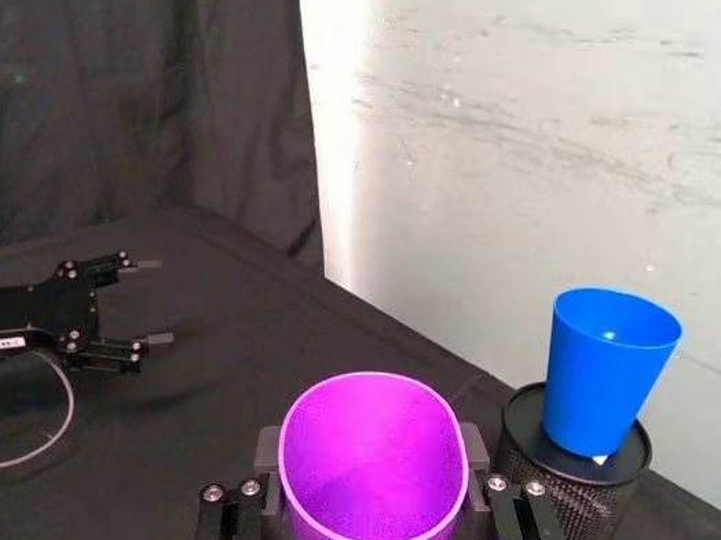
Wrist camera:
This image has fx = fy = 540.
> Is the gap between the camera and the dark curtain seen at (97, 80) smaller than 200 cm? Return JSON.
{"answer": true}
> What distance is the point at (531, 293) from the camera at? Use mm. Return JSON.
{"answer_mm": 801}
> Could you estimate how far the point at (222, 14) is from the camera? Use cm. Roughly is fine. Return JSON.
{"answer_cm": 82}
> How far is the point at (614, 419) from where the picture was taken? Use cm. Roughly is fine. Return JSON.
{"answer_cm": 30}
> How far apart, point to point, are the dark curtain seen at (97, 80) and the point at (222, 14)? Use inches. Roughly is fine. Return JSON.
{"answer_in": 8}
